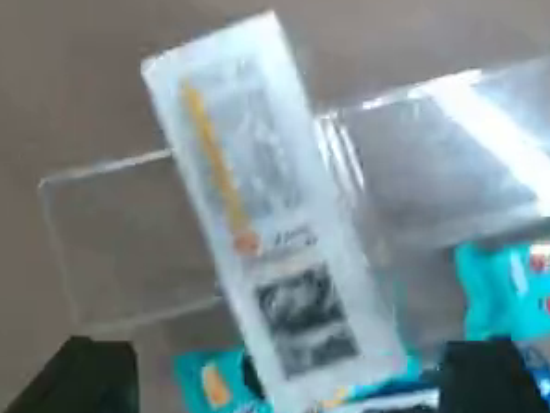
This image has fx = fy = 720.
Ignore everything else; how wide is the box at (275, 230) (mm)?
roughly 35 mm
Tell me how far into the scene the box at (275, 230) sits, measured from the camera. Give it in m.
0.177 m, roughly.
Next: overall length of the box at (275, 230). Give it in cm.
It measures roughly 9.5 cm.
